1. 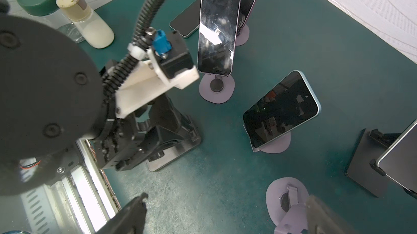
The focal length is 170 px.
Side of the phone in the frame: right.
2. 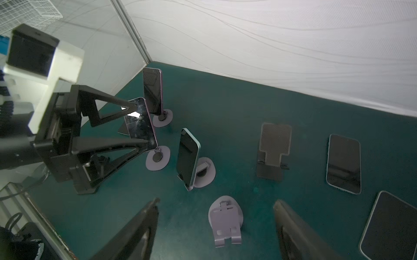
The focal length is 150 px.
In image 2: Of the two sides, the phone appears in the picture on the right.
